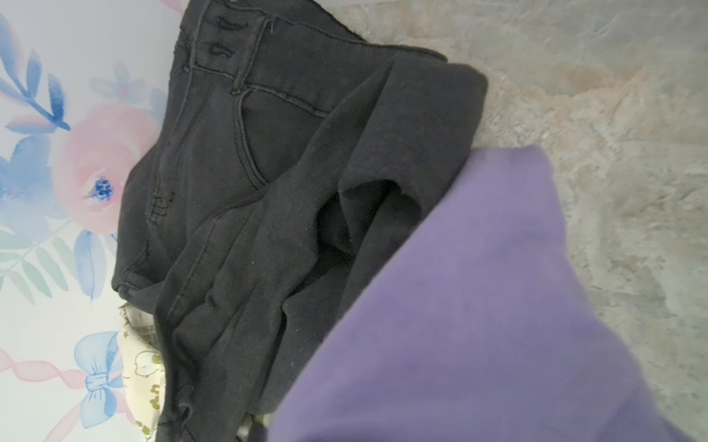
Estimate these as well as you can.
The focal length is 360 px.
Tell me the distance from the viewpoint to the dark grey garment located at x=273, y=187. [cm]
26.0 centimeters.
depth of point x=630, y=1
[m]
0.216 meters.
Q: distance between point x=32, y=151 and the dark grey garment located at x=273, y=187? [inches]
10.6 inches.
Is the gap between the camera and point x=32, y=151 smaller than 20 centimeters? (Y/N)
N.
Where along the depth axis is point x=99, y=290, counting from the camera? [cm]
39.1 centimeters.
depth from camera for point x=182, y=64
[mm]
331 millimeters.
